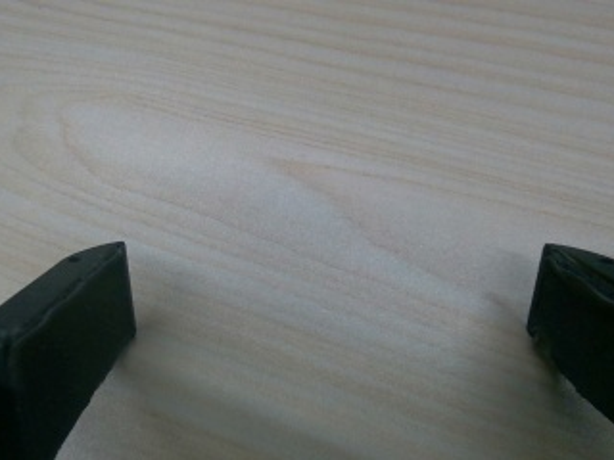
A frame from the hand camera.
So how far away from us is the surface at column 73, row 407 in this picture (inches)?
2.5
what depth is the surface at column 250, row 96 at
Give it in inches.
5.2
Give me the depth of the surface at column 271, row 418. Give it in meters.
0.089
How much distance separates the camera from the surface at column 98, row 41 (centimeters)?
14.3
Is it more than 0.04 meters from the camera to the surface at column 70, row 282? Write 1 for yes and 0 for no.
1
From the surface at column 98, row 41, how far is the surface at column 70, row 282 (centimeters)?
11.5
